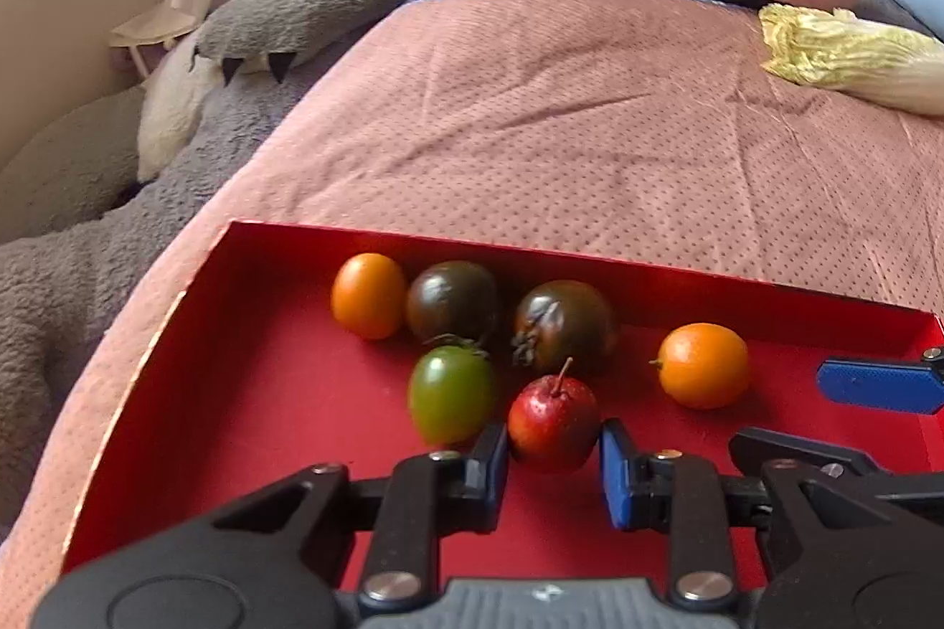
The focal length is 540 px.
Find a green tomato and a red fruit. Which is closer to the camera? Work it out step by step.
Green tomato: pixel (452, 394), depth ≈ 16.9 cm
Red fruit: pixel (555, 419), depth ≈ 14.1 cm
Comparison: 14.1 < 16.9
Closer to the camera: red fruit
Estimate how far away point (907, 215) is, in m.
0.300
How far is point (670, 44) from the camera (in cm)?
39.7
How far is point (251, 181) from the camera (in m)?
0.265
